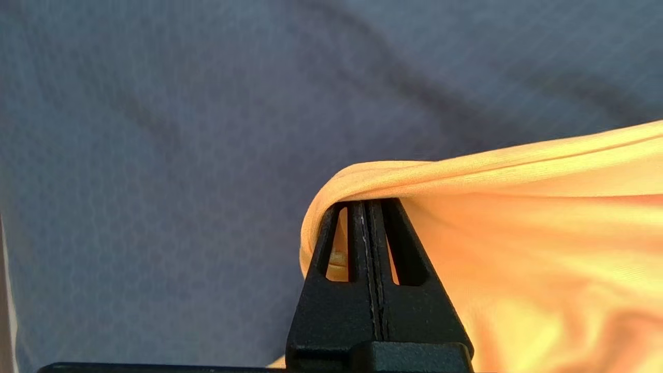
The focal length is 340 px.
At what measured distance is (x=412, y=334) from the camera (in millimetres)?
73

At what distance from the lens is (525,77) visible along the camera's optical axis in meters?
0.144

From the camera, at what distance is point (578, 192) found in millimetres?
126

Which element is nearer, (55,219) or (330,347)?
(330,347)

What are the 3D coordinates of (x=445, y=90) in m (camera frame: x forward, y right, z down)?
(0.145, 0.049, -0.043)

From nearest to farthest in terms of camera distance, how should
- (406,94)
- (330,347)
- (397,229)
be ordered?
(330,347)
(397,229)
(406,94)

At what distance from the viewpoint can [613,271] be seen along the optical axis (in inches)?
5.08

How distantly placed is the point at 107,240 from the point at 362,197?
0.407 ft

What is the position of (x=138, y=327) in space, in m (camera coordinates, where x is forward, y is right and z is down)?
(0.157, -0.091, 0.064)

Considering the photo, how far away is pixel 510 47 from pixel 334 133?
8.4 centimetres

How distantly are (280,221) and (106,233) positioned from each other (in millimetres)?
82

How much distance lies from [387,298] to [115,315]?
0.142m

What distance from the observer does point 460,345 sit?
0.069 metres

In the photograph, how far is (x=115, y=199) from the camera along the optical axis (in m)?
0.154

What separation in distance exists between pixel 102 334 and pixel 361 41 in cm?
18.1

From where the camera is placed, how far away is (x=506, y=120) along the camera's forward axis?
145 mm

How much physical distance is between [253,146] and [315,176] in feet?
0.101

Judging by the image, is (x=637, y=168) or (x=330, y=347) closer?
(x=330, y=347)

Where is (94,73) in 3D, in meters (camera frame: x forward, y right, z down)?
(0.153, -0.109, -0.054)

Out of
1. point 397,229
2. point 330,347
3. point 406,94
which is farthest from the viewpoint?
point 406,94

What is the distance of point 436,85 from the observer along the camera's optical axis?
145mm

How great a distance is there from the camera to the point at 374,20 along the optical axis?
5.68 inches

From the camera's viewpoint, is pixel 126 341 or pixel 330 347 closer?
pixel 330 347
